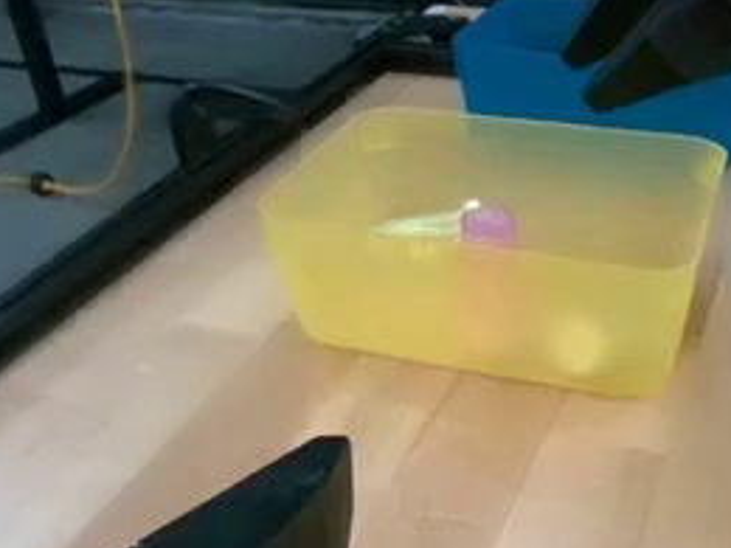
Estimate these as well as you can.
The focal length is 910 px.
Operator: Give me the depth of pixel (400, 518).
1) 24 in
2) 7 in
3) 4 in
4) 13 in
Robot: 4
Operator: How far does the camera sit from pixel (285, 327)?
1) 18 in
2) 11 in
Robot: 1
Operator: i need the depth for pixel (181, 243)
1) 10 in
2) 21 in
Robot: 2
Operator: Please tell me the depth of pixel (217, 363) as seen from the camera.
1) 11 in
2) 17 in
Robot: 2
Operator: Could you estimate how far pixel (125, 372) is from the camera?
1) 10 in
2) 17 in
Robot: 2
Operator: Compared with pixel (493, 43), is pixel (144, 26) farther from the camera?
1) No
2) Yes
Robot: 2
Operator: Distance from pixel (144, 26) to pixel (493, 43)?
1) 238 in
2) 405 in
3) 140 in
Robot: 3
